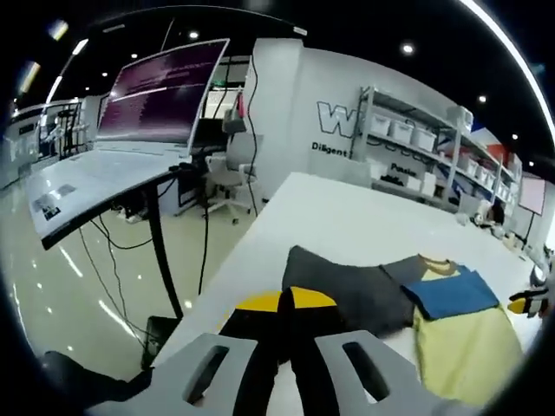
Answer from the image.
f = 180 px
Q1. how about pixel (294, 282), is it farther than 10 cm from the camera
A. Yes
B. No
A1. A

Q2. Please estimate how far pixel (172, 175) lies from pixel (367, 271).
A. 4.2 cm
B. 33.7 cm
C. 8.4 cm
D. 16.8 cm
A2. B

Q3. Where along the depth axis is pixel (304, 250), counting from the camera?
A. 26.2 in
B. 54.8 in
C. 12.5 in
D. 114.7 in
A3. C

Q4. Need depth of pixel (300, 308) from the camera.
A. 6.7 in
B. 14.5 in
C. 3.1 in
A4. C

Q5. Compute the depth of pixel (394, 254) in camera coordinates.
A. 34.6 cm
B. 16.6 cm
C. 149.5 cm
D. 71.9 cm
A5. A

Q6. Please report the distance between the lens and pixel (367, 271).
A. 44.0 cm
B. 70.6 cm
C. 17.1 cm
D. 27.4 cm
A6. D

